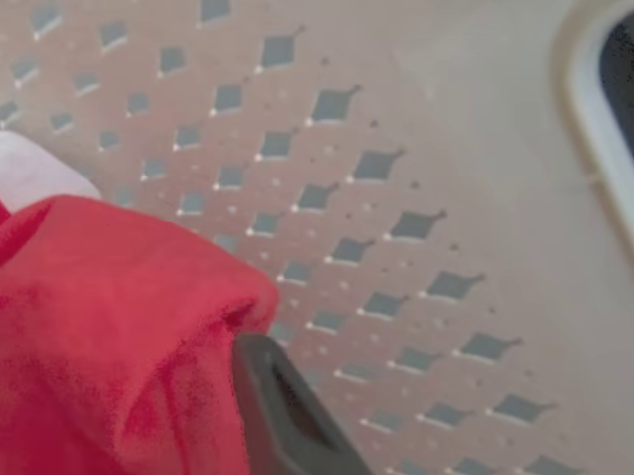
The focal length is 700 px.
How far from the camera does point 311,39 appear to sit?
0.107 m

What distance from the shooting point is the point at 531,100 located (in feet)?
0.325

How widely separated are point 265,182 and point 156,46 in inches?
1.19

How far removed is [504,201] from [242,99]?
0.043 metres

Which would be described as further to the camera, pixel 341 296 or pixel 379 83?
pixel 341 296

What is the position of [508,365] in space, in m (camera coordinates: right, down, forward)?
(0.029, 0.020, 0.119)

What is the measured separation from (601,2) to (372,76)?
2.9cm

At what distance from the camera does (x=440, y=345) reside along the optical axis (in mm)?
125

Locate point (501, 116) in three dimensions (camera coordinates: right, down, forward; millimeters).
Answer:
(23, -15, 102)

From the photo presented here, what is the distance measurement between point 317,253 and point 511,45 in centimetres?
4.9

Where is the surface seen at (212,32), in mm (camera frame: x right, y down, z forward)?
(-16, -32, 111)

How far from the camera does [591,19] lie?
9.2 centimetres

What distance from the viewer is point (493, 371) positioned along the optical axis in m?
0.121

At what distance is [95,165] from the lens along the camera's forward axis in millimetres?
142

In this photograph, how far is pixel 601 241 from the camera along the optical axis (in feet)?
0.340

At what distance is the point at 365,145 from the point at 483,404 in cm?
4.8

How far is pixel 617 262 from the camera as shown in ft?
0.341

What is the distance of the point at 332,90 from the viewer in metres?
0.112

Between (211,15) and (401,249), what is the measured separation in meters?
0.048
